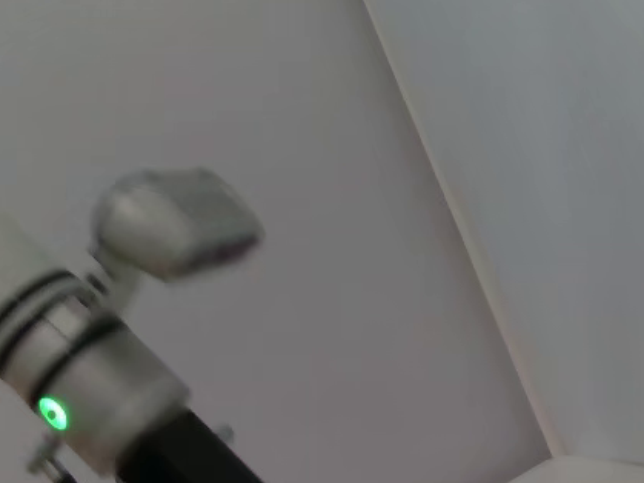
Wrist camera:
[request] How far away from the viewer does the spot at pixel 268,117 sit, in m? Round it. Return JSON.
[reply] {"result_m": 0.84}
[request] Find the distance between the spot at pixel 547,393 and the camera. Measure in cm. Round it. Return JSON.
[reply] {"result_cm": 86}
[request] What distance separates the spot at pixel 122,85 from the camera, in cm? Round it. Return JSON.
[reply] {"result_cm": 80}
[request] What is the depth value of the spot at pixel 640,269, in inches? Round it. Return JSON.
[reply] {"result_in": 27}
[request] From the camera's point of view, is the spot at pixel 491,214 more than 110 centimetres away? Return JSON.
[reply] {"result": false}
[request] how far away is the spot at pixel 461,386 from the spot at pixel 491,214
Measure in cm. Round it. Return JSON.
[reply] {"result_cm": 17}
